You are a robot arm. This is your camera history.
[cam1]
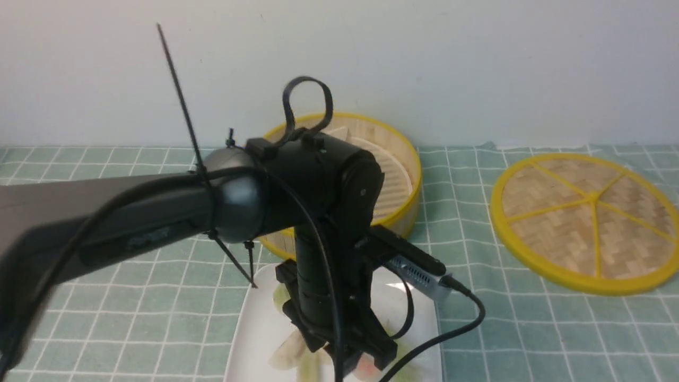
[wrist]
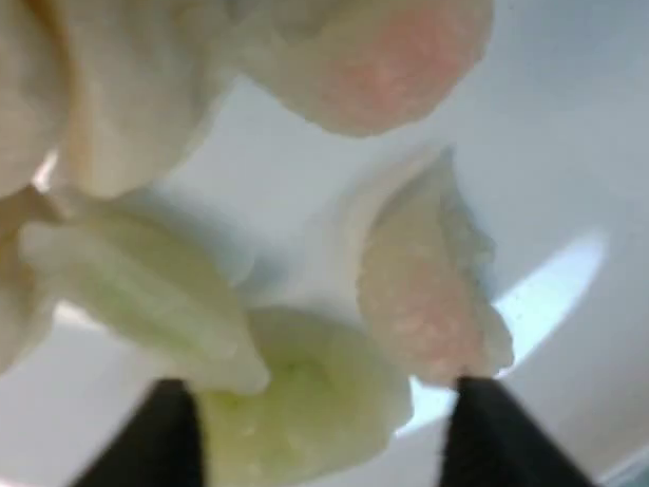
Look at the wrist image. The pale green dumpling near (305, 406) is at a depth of 0.173 m.
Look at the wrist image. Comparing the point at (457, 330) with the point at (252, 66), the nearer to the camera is the point at (252, 66).
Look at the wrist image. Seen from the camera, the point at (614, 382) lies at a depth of 0.193 m.
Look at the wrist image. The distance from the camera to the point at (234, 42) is 0.142 m.
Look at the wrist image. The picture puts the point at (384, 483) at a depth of 0.200 m.
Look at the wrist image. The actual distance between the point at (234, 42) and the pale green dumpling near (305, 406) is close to 0.068 m.
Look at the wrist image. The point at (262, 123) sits 0.153 m from the camera.
